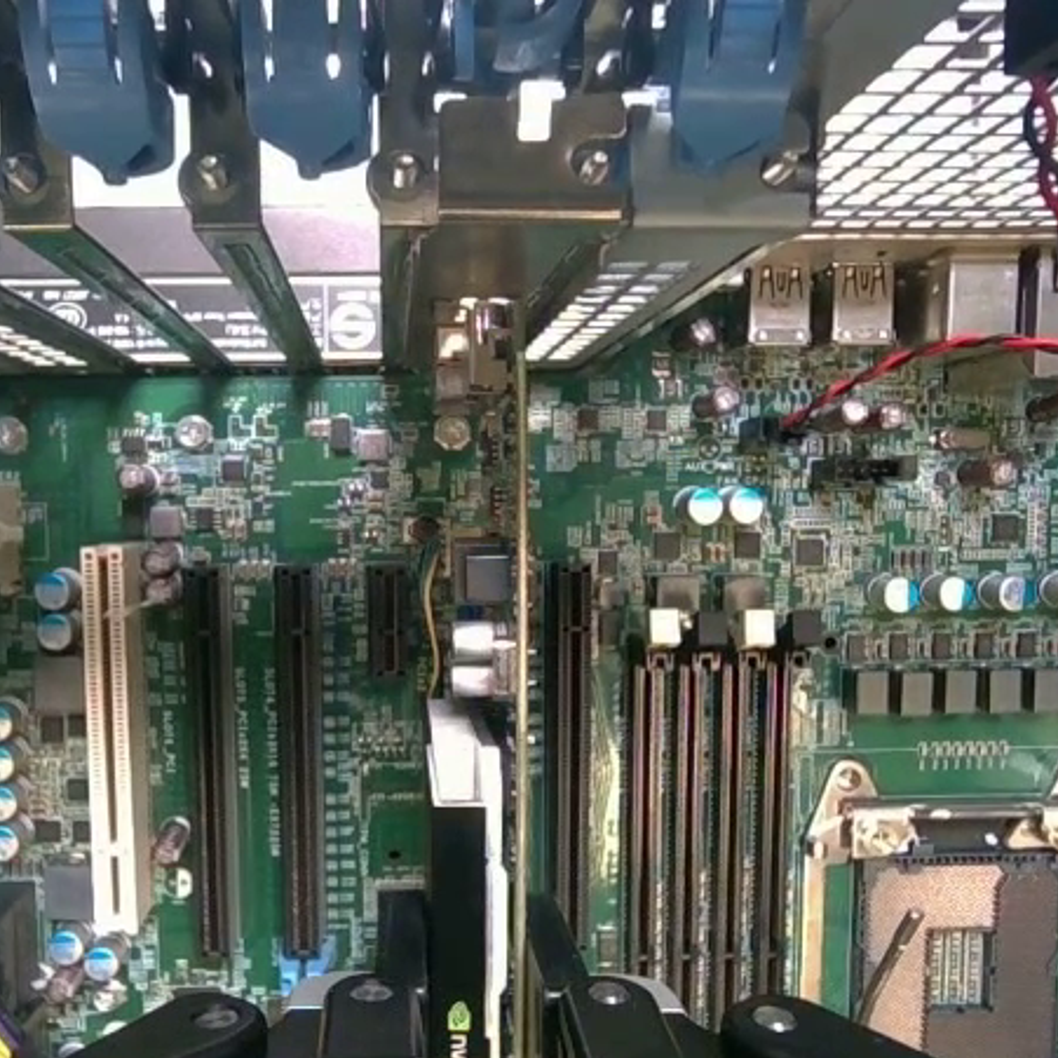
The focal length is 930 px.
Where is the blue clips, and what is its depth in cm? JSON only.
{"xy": [322, 71], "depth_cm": 8.5}
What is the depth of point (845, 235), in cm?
17.5
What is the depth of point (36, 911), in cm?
21.4
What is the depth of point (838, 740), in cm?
21.6
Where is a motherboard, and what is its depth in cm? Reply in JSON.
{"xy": [242, 470], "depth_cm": 21.0}
